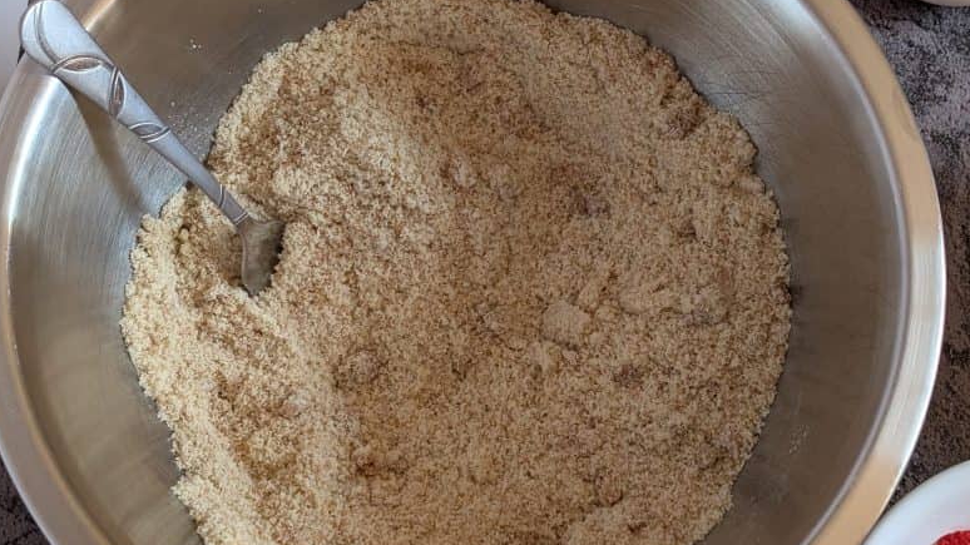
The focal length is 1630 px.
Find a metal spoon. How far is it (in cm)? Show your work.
Position in the image: (134, 114)
Edges: (29, 9), (276, 264)
Apparent size = sqrt((276 - 29)**2 + (264 - 9)**2) = 355 px
True size ~ 10.8 cm
Depth = focal length * true size / apparent size = 1630 * 10.8 / 355 = 49.6 cm
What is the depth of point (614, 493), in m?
0.542
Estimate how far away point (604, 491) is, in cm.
54.3
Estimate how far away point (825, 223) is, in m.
0.544
